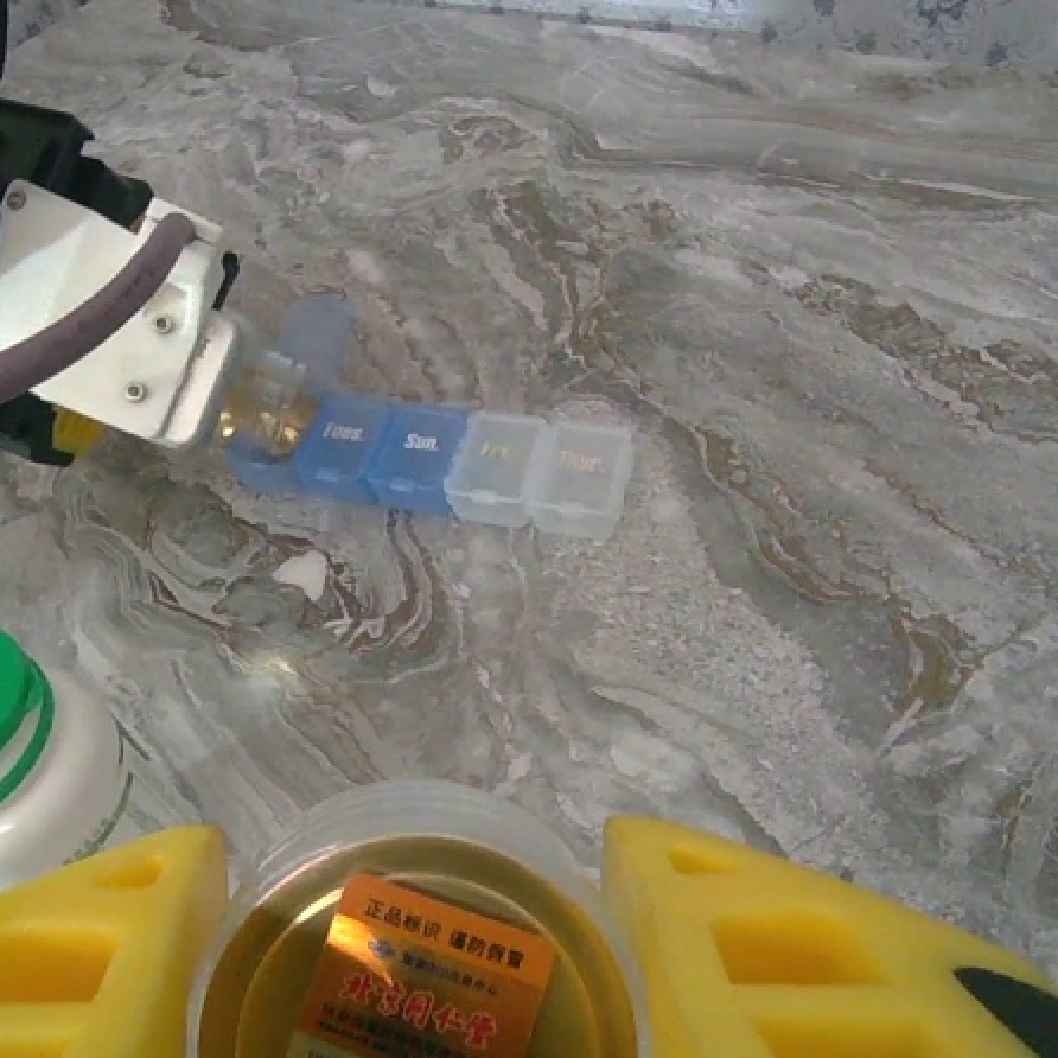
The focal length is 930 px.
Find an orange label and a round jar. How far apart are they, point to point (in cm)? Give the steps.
Orange label: pixel (430, 988), depth ≈ 7.3 cm
Round jar: pixel (3, 774), depth ≈ 18.4 cm
Gap across the image ≈ 8.3 cm
Depth gap = 18.4 − 7.3 = 11.1 cm
Total distance = √(gap across the image² + depth gap²) = √(8.3² + 11.1²) = 13.9 cm
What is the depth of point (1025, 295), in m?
0.351
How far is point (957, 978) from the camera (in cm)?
6.1
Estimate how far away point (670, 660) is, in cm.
28.1
